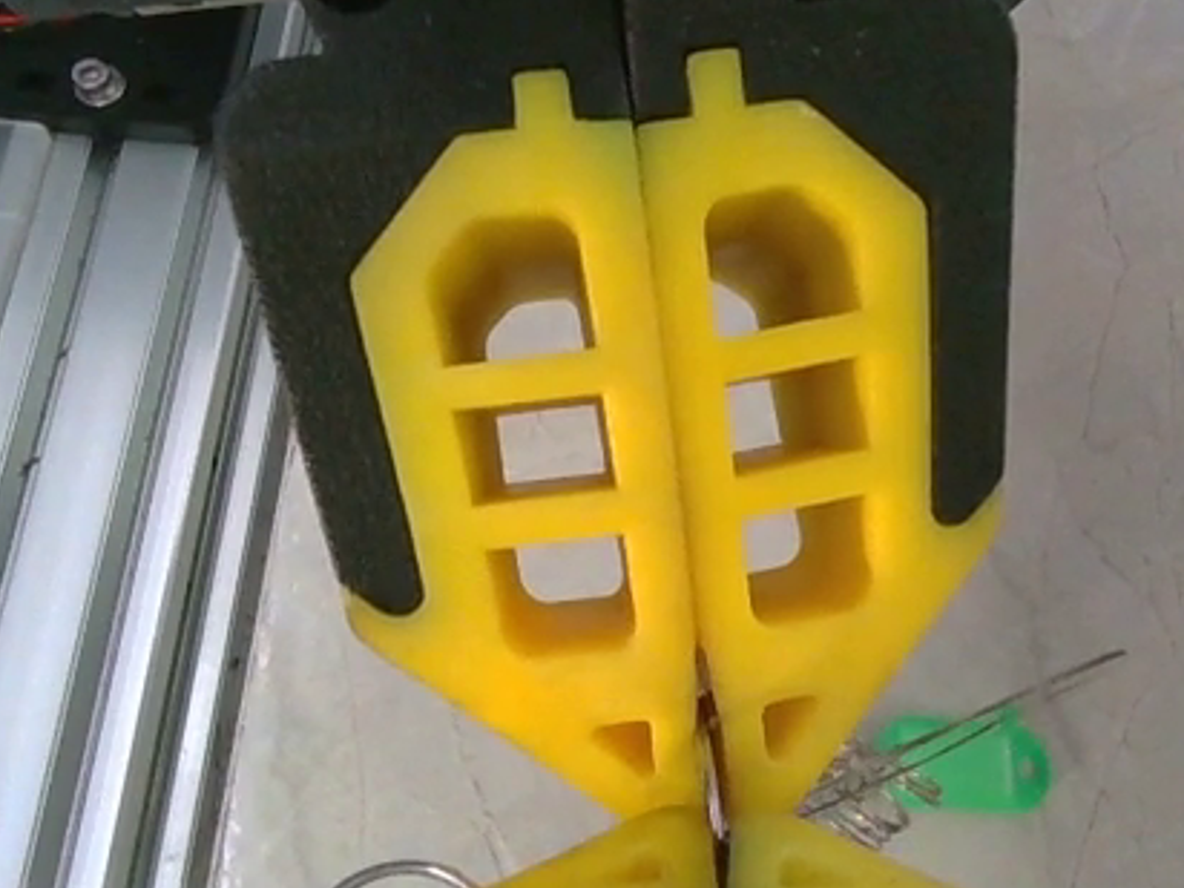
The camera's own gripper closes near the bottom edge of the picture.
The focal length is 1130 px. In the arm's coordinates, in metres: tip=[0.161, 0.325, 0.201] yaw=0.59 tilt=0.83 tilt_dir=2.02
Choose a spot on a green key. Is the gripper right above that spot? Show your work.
Green key: pixel (984, 768)
Going straight down, the gripper lands at: (608, 875)
Error right in the picture ≈ 0.095 m
Error up in the picture ≈ 0.024 m
Picture right, in the arm's axes = (cos(yaw), sin(yaw)) = (cos(0.59), sin(0.59)) = (0.831, 0.556)
Picture up, in the arm's axes = (-sin(yaw), cos(yaw)) = (-0.556, 0.831)
Move = error right × picture right + error up × picture up = 0.095 × (0.831, 0.556) + 0.024 × (-0.556, 0.831) = (0.066, 0.073) m
New position = tip + move = (0.161, 0.325) + (0.066, 0.073) = (0.227, 0.398) m
Length of the move = √(0.066² + 0.073²) = 0.098 m
Lined up (within 0.02 m)? 0.098 ≥ 0.02, so no
